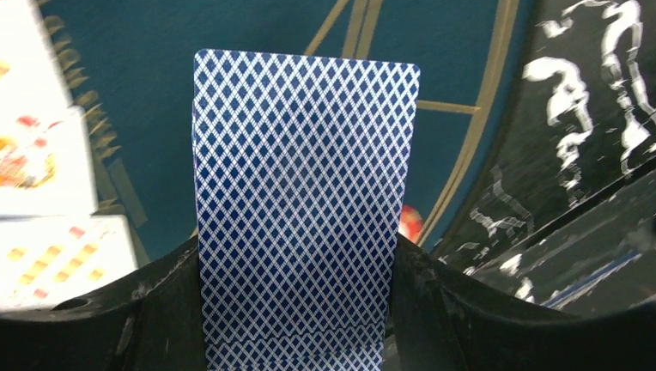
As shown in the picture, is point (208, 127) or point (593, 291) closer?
point (208, 127)

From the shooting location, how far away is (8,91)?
0.169 meters

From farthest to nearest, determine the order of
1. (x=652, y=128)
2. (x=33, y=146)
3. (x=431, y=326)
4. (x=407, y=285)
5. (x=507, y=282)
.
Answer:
1. (x=507, y=282)
2. (x=652, y=128)
3. (x=33, y=146)
4. (x=407, y=285)
5. (x=431, y=326)

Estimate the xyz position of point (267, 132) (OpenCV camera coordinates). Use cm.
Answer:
(-1.6, -1.4, 10.0)

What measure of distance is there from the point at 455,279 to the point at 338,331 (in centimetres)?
4.6

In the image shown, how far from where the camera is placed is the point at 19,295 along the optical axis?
0.223 meters

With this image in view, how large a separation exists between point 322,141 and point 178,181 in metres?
0.133

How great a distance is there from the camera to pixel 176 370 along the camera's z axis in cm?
9.2

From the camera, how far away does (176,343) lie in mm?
93

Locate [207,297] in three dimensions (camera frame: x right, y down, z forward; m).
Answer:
(-0.038, 0.035, 0.114)

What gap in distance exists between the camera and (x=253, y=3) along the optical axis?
17.2 centimetres

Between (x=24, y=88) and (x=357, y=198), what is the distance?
173mm

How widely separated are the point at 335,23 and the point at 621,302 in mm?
326

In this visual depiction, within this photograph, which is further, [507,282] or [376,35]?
[507,282]

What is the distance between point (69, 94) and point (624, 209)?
360mm

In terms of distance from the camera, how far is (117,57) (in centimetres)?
17.3

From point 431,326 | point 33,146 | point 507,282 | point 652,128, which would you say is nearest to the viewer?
point 431,326

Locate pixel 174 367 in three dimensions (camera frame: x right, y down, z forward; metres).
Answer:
(-0.039, 0.046, 0.091)

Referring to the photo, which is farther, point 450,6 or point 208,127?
point 450,6

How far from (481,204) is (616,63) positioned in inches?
4.32

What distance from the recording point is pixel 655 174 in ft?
0.865

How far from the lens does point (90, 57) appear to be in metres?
0.171

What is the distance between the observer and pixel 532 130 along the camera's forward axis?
0.756ft
